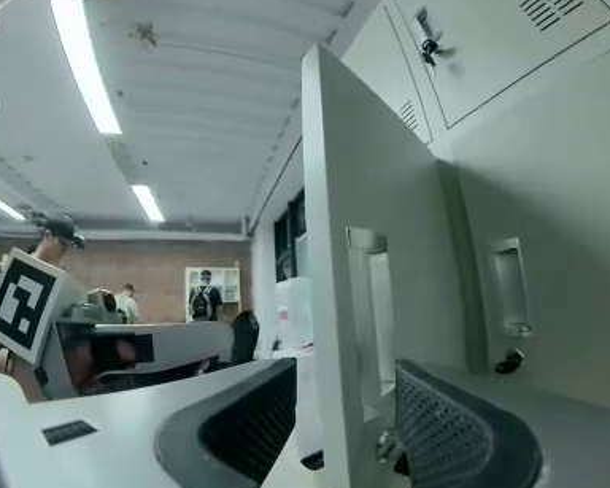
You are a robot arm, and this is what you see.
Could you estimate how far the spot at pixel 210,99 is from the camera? 1.92 meters
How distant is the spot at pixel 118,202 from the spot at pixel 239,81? 3.14 meters
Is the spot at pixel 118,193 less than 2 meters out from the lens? no
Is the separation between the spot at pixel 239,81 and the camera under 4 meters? yes
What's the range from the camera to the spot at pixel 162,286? 4.31 meters
